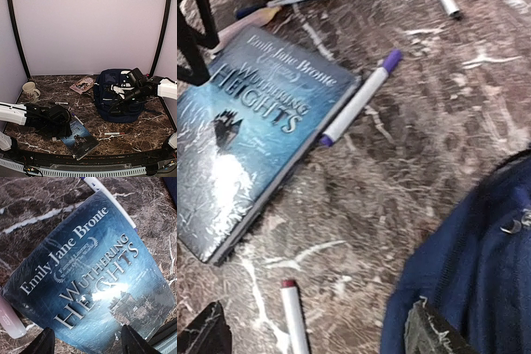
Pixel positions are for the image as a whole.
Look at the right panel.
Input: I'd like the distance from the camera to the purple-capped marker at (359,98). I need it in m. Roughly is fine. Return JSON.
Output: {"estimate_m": 0.29}
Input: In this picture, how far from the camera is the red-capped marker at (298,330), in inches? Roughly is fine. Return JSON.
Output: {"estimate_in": 9}
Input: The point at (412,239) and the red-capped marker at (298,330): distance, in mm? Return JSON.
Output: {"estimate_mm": 119}
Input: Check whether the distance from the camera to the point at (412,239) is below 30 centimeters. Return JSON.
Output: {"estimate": true}
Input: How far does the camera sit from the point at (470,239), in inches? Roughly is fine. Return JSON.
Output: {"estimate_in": 8}
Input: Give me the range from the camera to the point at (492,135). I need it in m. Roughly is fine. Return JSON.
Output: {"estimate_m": 0.28}
